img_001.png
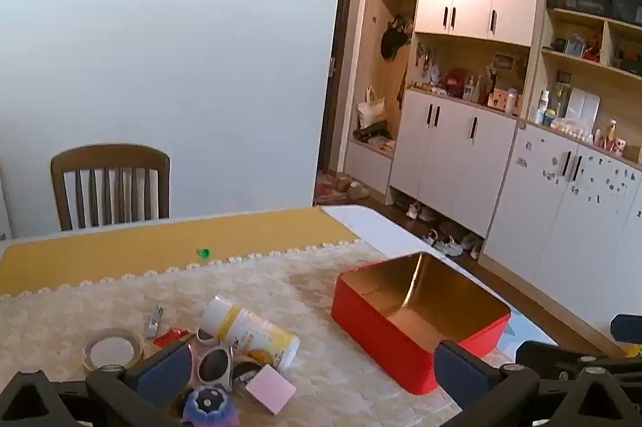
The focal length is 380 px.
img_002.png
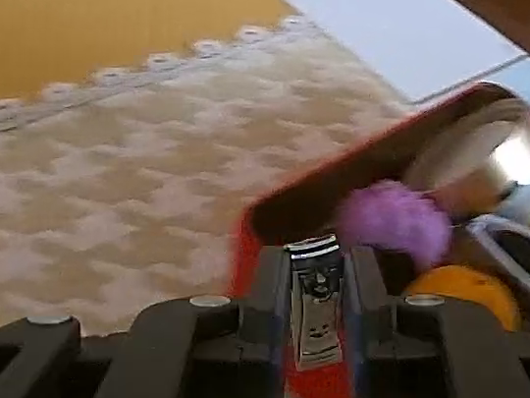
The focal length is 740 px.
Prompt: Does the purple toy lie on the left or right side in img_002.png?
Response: right

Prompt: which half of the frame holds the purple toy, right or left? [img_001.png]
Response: left

